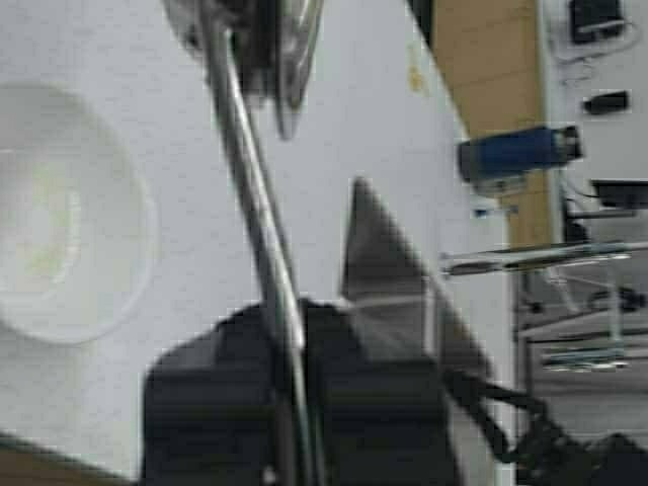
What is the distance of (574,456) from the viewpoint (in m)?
0.441

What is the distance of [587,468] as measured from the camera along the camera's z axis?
16.53 inches
